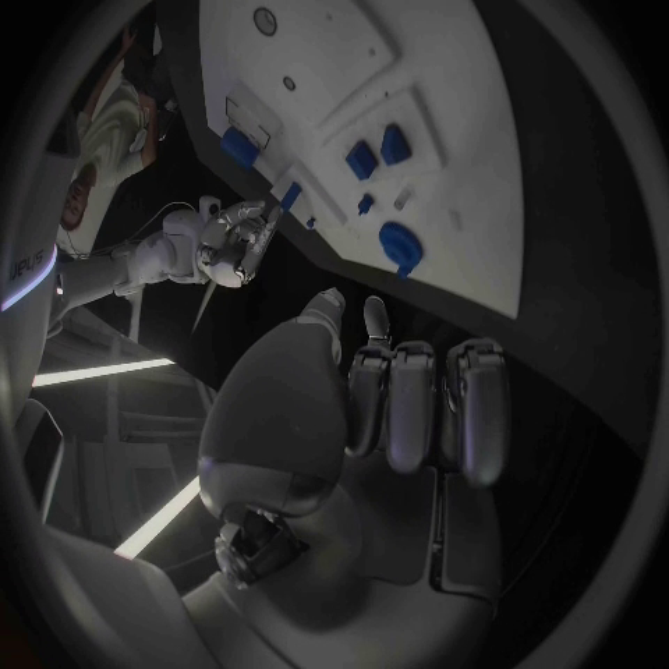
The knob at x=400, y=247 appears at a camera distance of 214 millimeters.
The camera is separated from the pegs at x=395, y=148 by 99 millimeters.
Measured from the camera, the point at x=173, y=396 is 2199 millimeters away.
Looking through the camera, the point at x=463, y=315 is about 274 millimeters away.
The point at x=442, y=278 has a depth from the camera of 229 millimeters.
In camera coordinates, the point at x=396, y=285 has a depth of 385 millimeters.
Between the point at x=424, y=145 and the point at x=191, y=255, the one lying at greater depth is the point at x=191, y=255.
